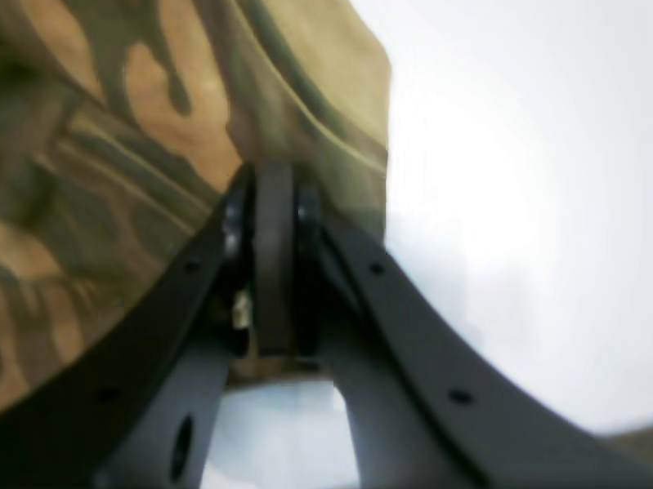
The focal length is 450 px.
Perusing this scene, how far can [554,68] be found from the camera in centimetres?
11.2

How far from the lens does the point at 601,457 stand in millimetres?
52

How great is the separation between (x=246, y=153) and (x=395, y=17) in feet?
0.16

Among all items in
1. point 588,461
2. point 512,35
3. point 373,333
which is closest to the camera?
point 588,461

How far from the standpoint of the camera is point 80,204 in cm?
11.2

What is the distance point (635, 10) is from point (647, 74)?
0.01 metres

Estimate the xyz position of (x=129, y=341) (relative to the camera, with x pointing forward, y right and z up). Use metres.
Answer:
(0.063, -0.029, -0.014)

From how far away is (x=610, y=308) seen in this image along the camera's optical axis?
0.419 feet

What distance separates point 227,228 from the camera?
3.58 inches

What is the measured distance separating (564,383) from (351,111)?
95 millimetres

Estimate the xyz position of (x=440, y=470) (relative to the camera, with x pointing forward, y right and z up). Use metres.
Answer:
(0.054, 0.013, -0.026)

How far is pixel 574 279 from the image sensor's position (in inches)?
4.94

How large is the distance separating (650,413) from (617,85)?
0.296 feet

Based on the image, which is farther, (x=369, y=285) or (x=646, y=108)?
(x=646, y=108)

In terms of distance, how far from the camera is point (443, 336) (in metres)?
0.07

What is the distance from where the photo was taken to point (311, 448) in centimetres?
13.3

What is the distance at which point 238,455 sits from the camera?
13.3cm

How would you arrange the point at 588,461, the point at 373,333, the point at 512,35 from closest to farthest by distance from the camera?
the point at 588,461 < the point at 373,333 < the point at 512,35

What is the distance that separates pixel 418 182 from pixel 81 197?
8.8 cm

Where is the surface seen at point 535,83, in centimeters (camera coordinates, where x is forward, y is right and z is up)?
(11.3, 5.0, 3.9)

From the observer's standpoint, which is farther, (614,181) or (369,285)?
(614,181)

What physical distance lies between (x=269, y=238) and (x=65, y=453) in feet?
0.18

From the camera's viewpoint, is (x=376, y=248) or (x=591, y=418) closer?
(x=376, y=248)
